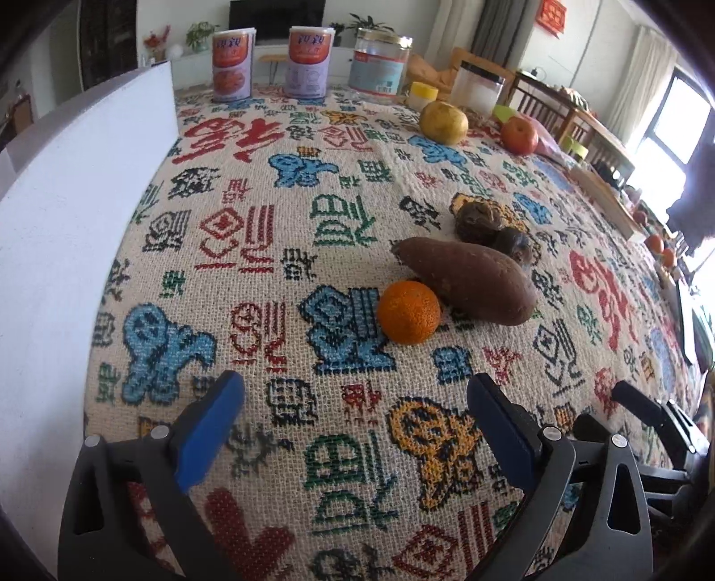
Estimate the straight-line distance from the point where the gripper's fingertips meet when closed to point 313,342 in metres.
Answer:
0.02

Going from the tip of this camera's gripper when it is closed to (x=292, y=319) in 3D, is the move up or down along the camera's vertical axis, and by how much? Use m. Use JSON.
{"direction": "up", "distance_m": 0.023}

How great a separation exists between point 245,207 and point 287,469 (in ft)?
0.54

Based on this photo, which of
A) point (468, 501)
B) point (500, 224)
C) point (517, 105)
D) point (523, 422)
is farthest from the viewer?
point (517, 105)

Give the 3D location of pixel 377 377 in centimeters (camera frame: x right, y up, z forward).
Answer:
(1.1, -3.9, 12.7)

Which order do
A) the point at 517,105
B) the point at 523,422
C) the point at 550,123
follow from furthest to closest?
the point at 517,105 → the point at 550,123 → the point at 523,422

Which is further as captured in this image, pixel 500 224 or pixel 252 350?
pixel 500 224

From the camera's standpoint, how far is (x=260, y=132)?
0.813ft

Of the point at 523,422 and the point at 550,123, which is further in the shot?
the point at 550,123

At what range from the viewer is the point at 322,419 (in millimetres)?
112

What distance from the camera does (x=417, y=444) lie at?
111 mm

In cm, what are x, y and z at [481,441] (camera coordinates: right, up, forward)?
(6.4, -7.3, 11.4)

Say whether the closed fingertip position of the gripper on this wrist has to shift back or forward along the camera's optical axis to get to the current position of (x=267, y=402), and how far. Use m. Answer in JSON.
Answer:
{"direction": "back", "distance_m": 0.019}

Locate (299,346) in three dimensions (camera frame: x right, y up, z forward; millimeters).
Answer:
(-26, -24, 130)

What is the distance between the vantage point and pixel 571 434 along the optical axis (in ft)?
0.39

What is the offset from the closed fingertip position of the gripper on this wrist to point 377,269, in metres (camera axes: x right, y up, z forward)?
(0.014, 0.050, 0.033)

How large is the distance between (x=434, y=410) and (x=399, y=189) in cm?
17.2

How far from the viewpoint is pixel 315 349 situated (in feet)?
0.43

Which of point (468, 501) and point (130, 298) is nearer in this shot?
point (468, 501)

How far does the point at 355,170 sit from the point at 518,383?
0.21m

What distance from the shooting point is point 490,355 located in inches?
5.64

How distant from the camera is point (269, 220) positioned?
17.3 cm

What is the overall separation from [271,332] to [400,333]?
6.2cm

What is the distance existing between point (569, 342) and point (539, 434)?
0.459 feet

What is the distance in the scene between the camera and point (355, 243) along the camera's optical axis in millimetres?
173

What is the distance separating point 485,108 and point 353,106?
0.24m

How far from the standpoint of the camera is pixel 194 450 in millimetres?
63
